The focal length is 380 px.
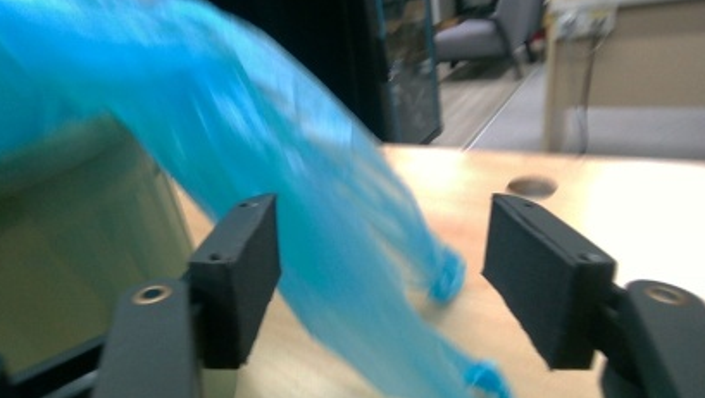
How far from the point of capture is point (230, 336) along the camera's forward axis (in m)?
0.070

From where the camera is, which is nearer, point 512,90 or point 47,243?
point 47,243

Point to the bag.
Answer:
[316, 190]

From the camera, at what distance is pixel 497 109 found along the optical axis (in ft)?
8.220

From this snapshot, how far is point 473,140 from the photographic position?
2.141 metres

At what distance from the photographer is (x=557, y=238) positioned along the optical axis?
0.250 ft

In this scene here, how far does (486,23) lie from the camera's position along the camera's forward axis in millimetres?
3030

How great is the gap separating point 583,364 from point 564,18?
1555mm

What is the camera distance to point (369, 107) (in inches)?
61.54

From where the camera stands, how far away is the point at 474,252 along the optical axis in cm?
33.7

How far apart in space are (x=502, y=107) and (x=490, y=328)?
99.26 inches

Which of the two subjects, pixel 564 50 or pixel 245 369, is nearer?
pixel 245 369

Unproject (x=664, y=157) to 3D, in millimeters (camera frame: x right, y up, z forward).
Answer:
(1353, 180, 1612)

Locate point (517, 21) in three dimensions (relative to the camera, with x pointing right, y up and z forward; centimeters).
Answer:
(135.7, 145.6, 305.0)

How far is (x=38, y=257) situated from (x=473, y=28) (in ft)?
11.143

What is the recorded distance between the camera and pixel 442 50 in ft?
9.993

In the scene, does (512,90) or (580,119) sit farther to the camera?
(512,90)

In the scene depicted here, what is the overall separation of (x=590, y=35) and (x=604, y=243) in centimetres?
128.9
